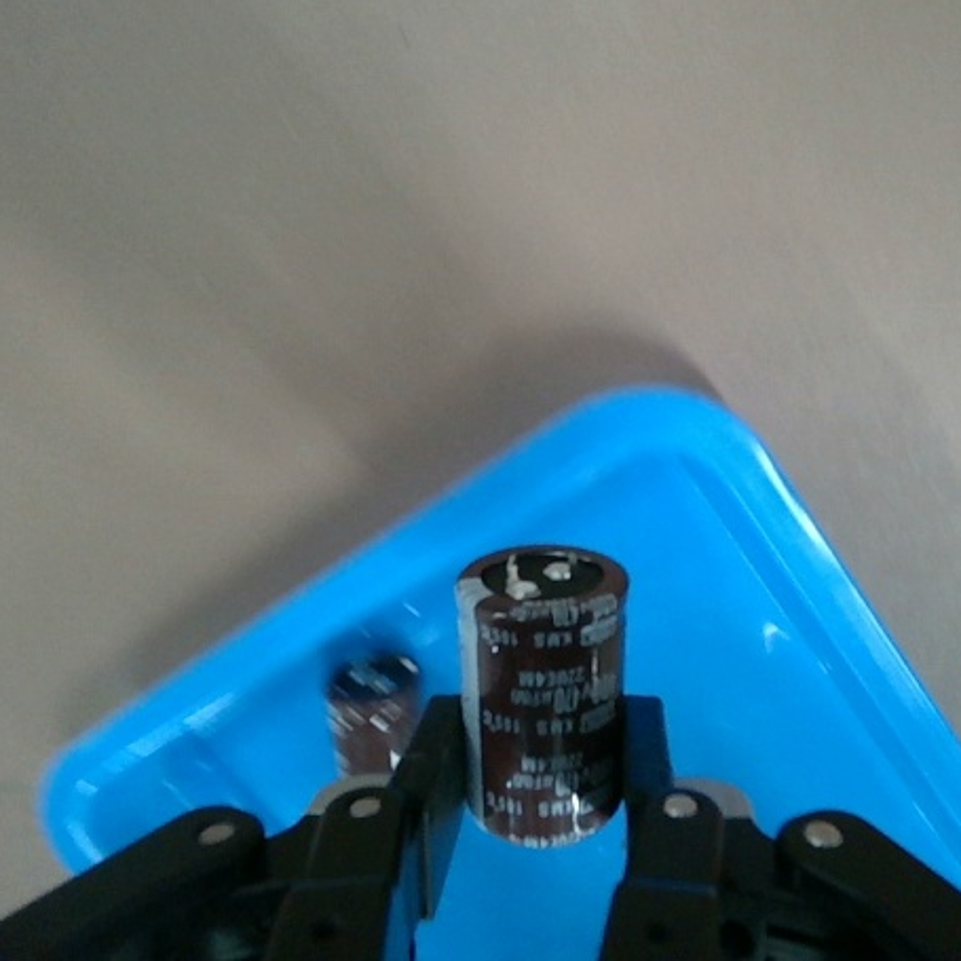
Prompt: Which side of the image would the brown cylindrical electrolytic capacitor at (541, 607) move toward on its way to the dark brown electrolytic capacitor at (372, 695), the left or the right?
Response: Left.

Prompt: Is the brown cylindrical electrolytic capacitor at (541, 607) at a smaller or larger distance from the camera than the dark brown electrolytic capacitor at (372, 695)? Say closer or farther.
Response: Closer.

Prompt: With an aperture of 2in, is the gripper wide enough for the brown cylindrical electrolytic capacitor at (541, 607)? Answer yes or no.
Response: Yes.

